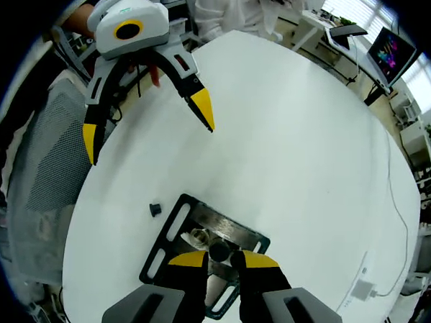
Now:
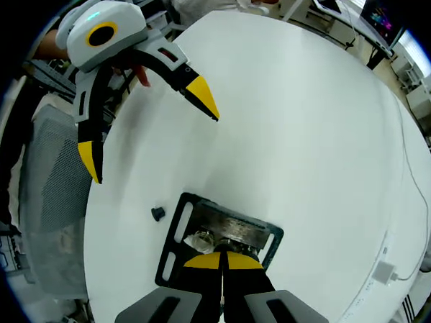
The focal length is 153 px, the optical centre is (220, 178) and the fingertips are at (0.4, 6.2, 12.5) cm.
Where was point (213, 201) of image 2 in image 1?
[208, 204]
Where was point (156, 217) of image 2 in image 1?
[153, 213]
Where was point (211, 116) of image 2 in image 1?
[207, 126]
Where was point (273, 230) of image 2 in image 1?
[261, 238]
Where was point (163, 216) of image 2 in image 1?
[159, 213]
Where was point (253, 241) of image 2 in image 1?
[245, 243]
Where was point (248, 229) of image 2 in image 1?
[241, 232]
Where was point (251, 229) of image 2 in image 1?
[244, 233]
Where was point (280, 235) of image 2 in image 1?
[266, 244]
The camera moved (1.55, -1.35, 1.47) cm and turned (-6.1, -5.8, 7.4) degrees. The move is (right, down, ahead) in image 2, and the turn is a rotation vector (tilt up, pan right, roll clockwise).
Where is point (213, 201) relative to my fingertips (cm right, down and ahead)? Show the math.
Match in image 1: (208, 204)
Lens distortion: small
With the camera's turn undone = (208, 204) rotated by (6.1, 5.8, -7.4) degrees = (226, 188)
Shift in x = 226 − 213 = 13 px
Pixels from centre = 226 − 220 = 6 px
Depth = (focal length × move right − pixels from centre × move ahead) / shift = (153 × 1.55 − 6 × 1.47) / 13 = (237.15 − 8.82) / 13 = 228.33 / 13 = 17.6 cm
Right of the camera = (x − centre x) × depth / focal length = (213 − 220) × 17.6 / 153 = -0.8 cm
Down from the camera = (y − centre y) × depth / focal length = (201 − 178) × 17.6 / 153 = 2.6 cm
From the fingertips = (right, down, depth) − fingertips = (-0.8, 2.6, 17.6) − (0.4, 6.2, 12.5) = (-1.2, -3.6, 5.1) cm
Would closing now pinch that exact spot? no
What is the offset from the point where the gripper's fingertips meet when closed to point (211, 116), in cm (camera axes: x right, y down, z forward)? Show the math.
Match in image 1: (207, 126)
Lens distortion: small
With the camera's turn undone = (207, 126) rotated by (6.1, 5.8, -7.4) degrees = (214, 109)
Shift in y = 109 − 116 = -7 px, too small to triangulate
Estimated depth ≈ 14.6 cm
Right of the camera ≈ -1.0 cm
Down from the camera ≈ -6.4 cm
From the fingertips = (right, down, depth) − fingertips = (-1.0, -6.4, 14.6) − (0.4, 6.2, 12.5) = (-1.4, -12.6, 2.1) cm
Would closing now pinch that exact spot? no
